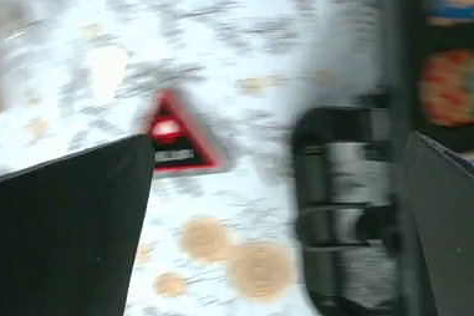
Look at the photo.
**Question:** I need the width of the glossy red-edged triangle located at (188, 149). No need to be exact.
**Answer:** 4 cm

**Question:** How far does the camera sit from the glossy red-edged triangle located at (188, 149)? No need to be exact.
**Answer:** 29 cm

